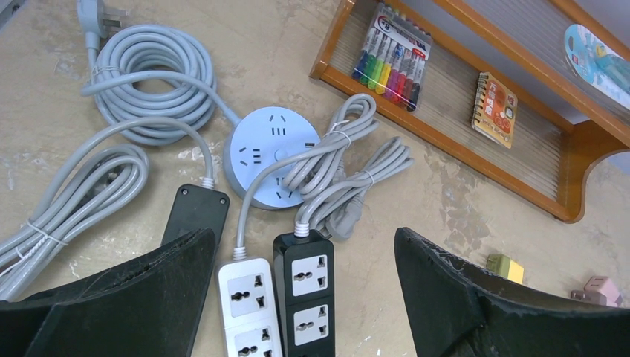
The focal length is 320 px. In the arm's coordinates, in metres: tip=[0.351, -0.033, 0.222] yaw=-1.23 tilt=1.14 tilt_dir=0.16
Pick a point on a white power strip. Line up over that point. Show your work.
White power strip: pixel (244, 277)
Going straight down, the gripper lands at: (240, 254)
Offset right in the image ≈ 0.003 m
Offset up in the image ≈ -0.021 m
Image right, in the arm's axes = (cos(yaw), sin(yaw)) = (cos(-1.23), sin(-1.23)) = (0.334, -0.942)
Image up, in the arm's axes = (-sin(yaw), cos(yaw)) = (0.942, 0.334)
Move = offset right × image right + offset up × image up = 0.003 × (0.334, -0.942) + (-0.021) × (0.942, 0.334) = (-0.019, -0.010) m
Goal = tip + move = (0.351, -0.033) + (-0.019, -0.010) = (0.332, -0.043) m
Distance to move = √((-0.019)² + (-0.010)²) = 0.021 m
Lined up before moving (within 0.02 m)? 0.021 ≥ 0.02, so no
